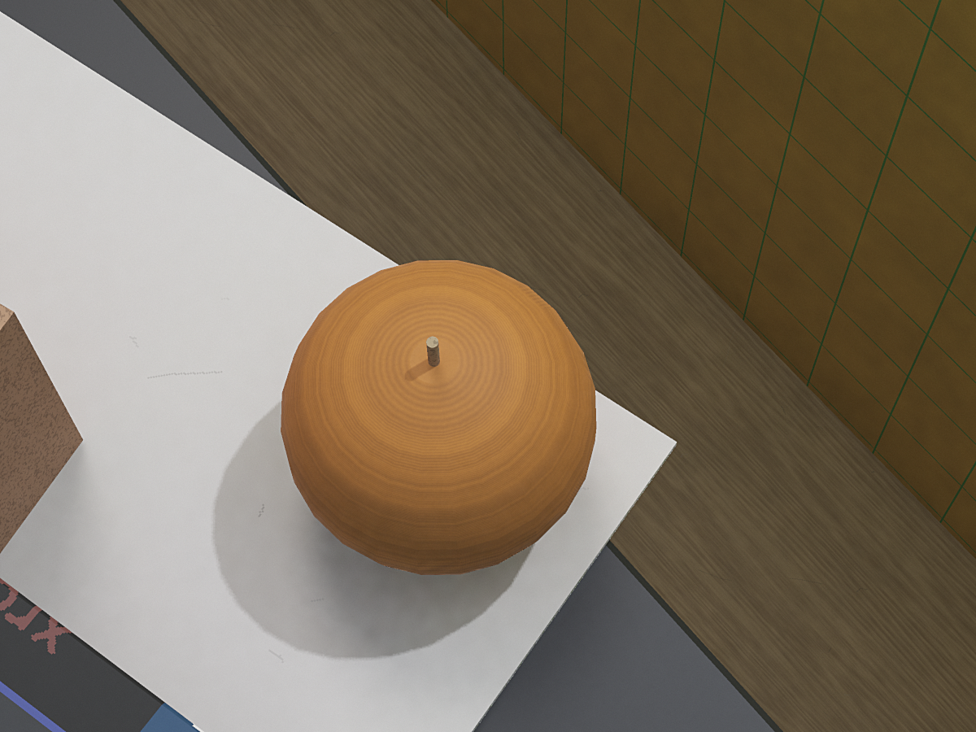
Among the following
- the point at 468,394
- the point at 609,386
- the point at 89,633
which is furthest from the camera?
the point at 609,386

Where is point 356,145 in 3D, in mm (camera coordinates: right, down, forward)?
(-82, -137, 1307)

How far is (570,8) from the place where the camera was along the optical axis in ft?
3.84

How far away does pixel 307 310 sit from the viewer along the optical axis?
0.51 m

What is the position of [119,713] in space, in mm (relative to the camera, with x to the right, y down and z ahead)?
(-72, 68, 408)

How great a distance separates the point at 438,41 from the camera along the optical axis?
133.5 cm

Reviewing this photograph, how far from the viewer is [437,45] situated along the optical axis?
133.4 centimetres

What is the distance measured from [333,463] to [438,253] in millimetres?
842

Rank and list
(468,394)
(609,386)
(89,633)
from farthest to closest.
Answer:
(609,386) → (89,633) → (468,394)

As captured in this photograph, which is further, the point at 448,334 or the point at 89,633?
the point at 89,633

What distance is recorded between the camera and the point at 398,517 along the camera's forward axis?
0.44 metres

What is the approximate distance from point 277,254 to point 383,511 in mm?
102

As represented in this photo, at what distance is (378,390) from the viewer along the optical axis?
1.430 feet

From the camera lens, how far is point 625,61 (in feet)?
3.79

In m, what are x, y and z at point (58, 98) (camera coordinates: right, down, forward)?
(-0.110, -0.068, 0.536)

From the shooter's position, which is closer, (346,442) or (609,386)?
(346,442)

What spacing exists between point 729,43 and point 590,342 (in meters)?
0.27

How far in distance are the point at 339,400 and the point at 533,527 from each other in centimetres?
5.0

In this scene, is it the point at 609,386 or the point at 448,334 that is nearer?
the point at 448,334

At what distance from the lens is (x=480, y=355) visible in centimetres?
43.8

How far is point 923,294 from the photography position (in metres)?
1.04

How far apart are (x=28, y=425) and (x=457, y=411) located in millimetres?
102

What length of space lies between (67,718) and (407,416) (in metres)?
0.09
